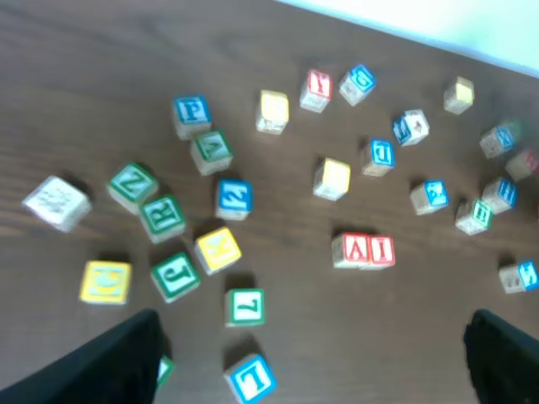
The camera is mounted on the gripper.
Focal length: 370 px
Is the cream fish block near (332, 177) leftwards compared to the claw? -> no
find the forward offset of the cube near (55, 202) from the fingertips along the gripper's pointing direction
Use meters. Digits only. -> 0.186
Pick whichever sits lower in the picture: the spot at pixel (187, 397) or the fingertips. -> the spot at pixel (187, 397)
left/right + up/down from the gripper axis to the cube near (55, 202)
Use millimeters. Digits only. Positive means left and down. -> (+203, +54)
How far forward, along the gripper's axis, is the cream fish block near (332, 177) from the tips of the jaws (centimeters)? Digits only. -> 29.7
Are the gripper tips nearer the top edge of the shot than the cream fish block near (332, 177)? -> no
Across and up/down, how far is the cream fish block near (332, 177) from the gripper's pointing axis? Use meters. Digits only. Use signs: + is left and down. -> (-0.023, +0.078)
